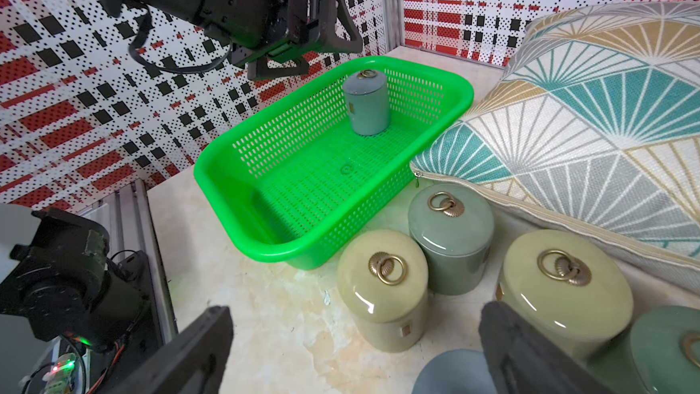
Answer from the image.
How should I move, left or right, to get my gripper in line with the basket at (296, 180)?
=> Left.
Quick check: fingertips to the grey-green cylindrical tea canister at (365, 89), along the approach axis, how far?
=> ~40.0cm.
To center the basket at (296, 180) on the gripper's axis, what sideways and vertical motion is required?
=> 9.7cm to the left, 12.9cm down.
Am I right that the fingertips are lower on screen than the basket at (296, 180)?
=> Yes.
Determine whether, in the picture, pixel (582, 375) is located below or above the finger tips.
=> Below.
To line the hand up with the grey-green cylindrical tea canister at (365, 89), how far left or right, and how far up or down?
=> 2.0cm to the right, 0.1cm up.
